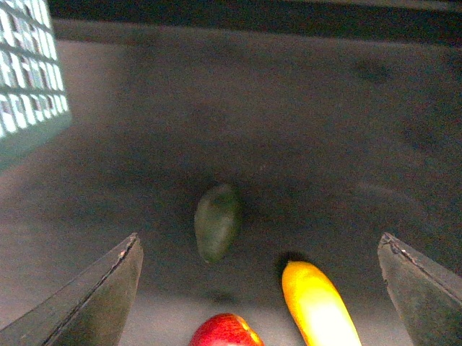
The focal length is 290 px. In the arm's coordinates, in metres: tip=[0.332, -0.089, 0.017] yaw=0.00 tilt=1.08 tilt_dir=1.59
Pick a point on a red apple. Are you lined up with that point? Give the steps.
Red apple: pixel (225, 330)
Going straight down, the gripper lands at: (244, 317)
Offset right in the image ≈ -0.019 m
Offset up in the image ≈ -0.015 m
Image right, in the arm's axes = (cos(yaw), sin(yaw)) = (cos(0.00), sin(0.00)) = (1.000, 0.000)
Image up, in the arm's axes = (-sin(yaw), cos(yaw)) = (0.000, 1.000)
Move = offset right * image right + offset up * image up = -0.019 * (1.000, 0.000) + (-0.015) * (0.000, 1.000) = (-0.019, -0.015) m
Goal = tip + move = (0.332, -0.089) + (-0.019, -0.015) = (0.313, -0.104) m
Distance to move = sqrt((-0.019)^2 + (-0.015)^2) = 0.024 m
Lined up (within 0.02 m)? 0.024 >= 0.02, so no
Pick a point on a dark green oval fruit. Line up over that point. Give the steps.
Dark green oval fruit: pixel (216, 220)
Going straight down, the gripper lands at: (244, 317)
Offset right in the image ≈ -0.031 m
Offset up in the image ≈ 0.097 m
Image right, in the arm's axes = (cos(yaw), sin(yaw)) = (cos(0.00), sin(0.00)) = (1.000, 0.000)
Image up, in the arm's axes = (-sin(yaw), cos(yaw)) = (0.000, 1.000)
Move = offset right * image right + offset up * image up = -0.031 * (1.000, 0.000) + 0.097 * (0.000, 1.000) = (-0.031, 0.097) m
Goal = tip + move = (0.332, -0.089) + (-0.031, 0.097) = (0.301, 0.008) m
Distance to move = sqrt((-0.031)^2 + 0.097^2) = 0.102 m
Lined up to begin with (within 0.02 m)? 0.102 >= 0.02, so no
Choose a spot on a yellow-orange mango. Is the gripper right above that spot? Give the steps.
Yellow-orange mango: pixel (317, 303)
Going straight down, the gripper lands at: (244, 317)
Offset right in the image ≈ 0.070 m
Offset up in the image ≈ 0.009 m
Image right, in the arm's axes = (cos(yaw), sin(yaw)) = (cos(0.00), sin(0.00)) = (1.000, 0.000)
Image up, in the arm's axes = (-sin(yaw), cos(yaw)) = (0.000, 1.000)
Move = offset right * image right + offset up * image up = 0.070 * (1.000, 0.000) + 0.009 * (0.000, 1.000) = (0.070, 0.009) m
Goal = tip + move = (0.332, -0.089) + (0.070, 0.009) = (0.402, -0.080) m
Distance to move = sqrt(0.070^2 + 0.009^2) = 0.071 m
Lined up (within 0.02 m)? 0.071 >= 0.02, so no
